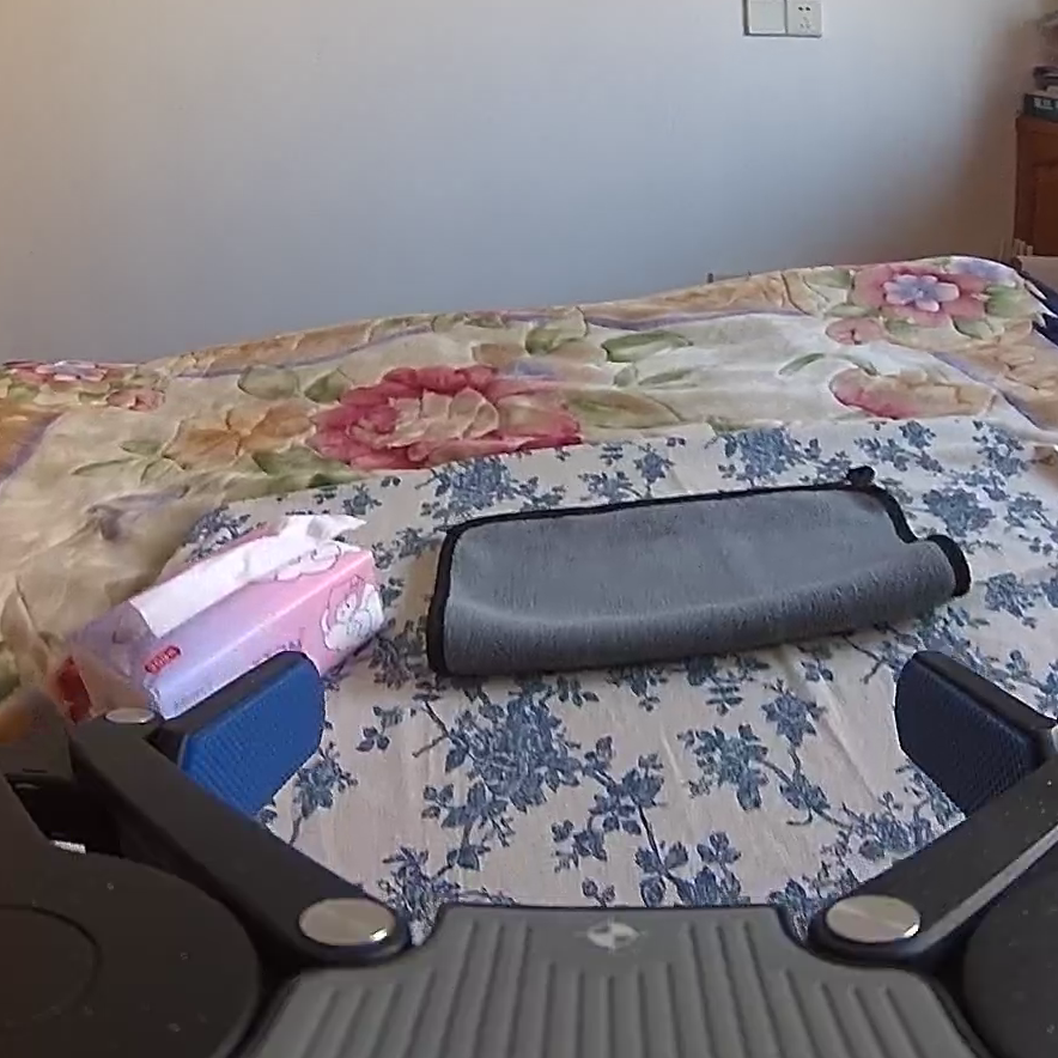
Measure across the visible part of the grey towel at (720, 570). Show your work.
Real size ≈ 29.2 cm
Endpoints: (431, 608), (952, 541)
Size in the image = √((952 - 431)² + (608 - 541)²) = 525 px
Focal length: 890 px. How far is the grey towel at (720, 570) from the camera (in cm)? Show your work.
Distance = focal length · real size / size in the image = 890 · 29.2 / 525 = 49.5 cm
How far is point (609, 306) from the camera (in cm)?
110.0
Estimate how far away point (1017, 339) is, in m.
1.001
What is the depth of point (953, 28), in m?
1.753
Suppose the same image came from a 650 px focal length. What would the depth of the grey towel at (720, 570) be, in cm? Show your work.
Distance = focal length · real size / size in the image = 650 · 29.2 / 525 = 36.2 cm
